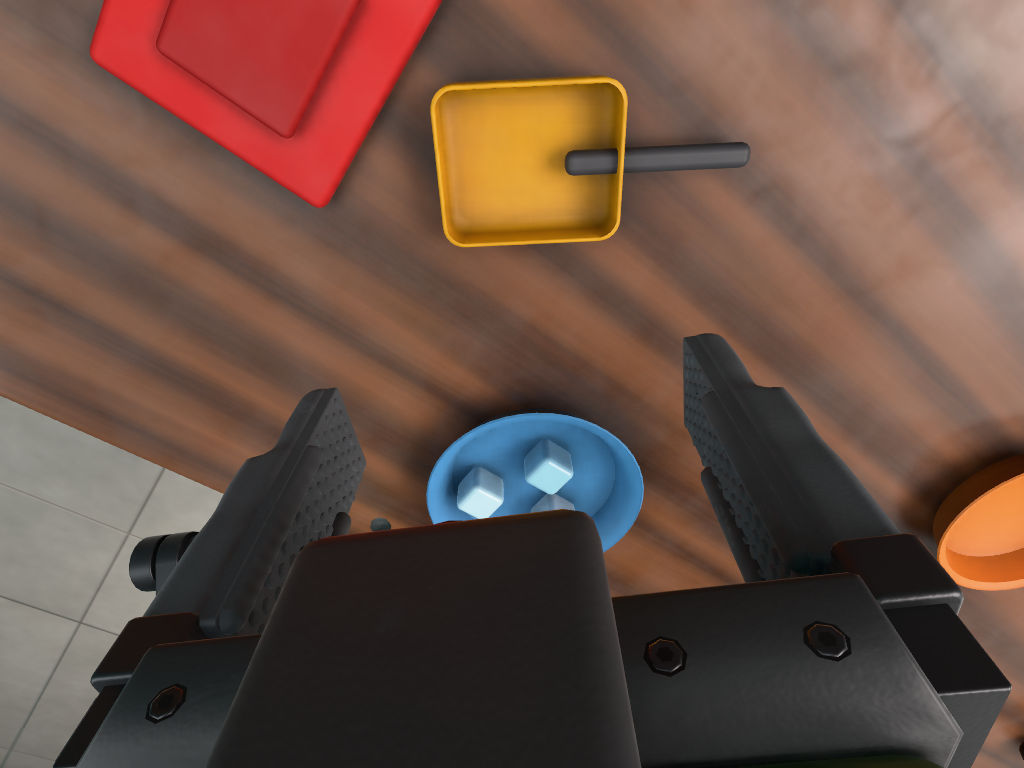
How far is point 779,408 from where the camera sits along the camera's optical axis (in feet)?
0.370

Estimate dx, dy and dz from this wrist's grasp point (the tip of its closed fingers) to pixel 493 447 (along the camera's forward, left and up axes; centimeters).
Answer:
(20.3, 1.3, -3.6)

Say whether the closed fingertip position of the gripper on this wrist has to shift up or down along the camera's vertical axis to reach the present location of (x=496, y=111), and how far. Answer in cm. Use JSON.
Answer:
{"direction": "up", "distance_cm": 13.2}

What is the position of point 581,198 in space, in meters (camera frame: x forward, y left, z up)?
(0.278, -0.035, 0.093)

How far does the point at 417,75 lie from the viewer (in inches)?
9.82

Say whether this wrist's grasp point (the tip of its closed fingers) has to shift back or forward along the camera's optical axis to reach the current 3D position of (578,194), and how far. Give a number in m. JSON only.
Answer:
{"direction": "forward", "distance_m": 0.119}

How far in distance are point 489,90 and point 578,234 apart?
7.7 cm

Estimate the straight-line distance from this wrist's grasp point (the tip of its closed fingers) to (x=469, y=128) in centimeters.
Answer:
16.3

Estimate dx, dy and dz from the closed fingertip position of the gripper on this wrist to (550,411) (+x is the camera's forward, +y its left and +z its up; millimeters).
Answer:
(180, -23, -11)

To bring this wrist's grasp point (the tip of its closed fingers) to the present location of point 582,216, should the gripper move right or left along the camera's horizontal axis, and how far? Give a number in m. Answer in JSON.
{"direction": "right", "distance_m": 0.036}

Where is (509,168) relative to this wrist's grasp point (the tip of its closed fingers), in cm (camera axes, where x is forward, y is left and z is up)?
(11.2, 0.2, 11.1)

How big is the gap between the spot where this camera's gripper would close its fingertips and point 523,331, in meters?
0.166

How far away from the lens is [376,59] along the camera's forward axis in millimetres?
235

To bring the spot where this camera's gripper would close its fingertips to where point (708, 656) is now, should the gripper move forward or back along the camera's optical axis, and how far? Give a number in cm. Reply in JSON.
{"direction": "back", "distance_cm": 9.6}

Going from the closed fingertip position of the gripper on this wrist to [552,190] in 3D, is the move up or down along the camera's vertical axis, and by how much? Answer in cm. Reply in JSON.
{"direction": "up", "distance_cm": 10.2}

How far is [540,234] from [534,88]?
0.212 feet

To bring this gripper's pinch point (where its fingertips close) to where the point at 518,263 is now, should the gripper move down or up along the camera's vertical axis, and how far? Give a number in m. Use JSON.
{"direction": "up", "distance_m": 0.071}

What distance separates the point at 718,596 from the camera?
0.068 metres

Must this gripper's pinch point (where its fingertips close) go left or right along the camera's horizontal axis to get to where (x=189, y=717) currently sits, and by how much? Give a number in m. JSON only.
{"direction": "left", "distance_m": 0.039}

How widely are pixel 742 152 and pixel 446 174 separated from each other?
0.138 metres
